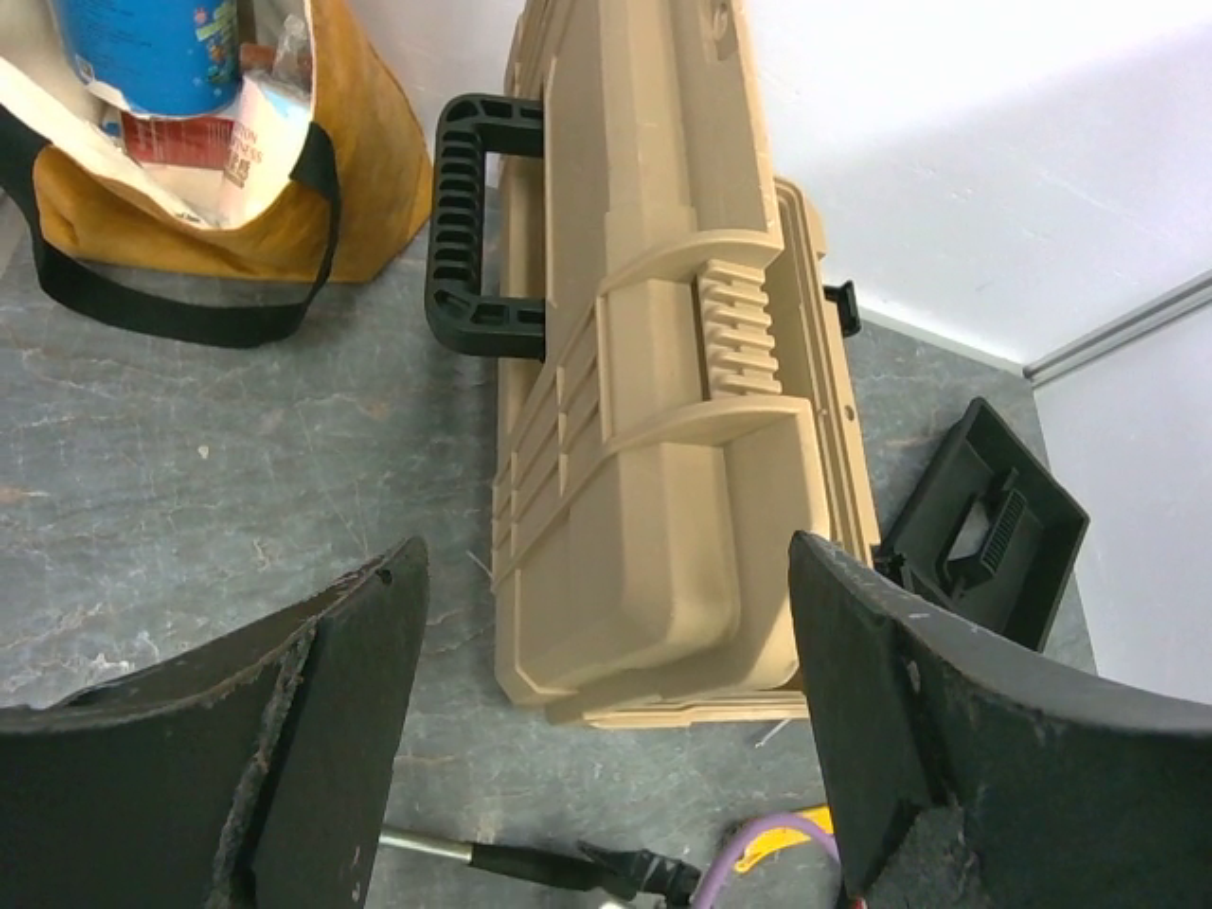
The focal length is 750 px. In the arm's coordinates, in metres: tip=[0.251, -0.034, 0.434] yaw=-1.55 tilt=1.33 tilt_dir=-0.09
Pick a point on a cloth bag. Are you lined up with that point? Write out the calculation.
Cloth bag: at (48, 142)
Where the gripper would land if lowered vertically: (344, 733)
Offset right in the picture: about -0.201 m
Offset up in the picture: about 0.248 m
Picture right, in the arm's axes = (cos(yaw), sin(yaw)) = (cos(-1.55), sin(-1.55)) = (0.021, -1.000)
Picture up, in the arm's axes = (-sin(yaw), cos(yaw)) = (1.000, 0.021)
Move = offset right * picture right + offset up * picture up = -0.201 * (0.021, -1.000) + 0.248 * (1.000, 0.021) = (0.244, 0.206) m
Goal = tip + move = (0.251, -0.034) + (0.244, 0.206) = (0.495, 0.172) m
Distance to move = sqrt(0.244^2 + 0.206^2) = 0.319 m
Lined up (within 0.02 m)? 0.319 >= 0.02, so no
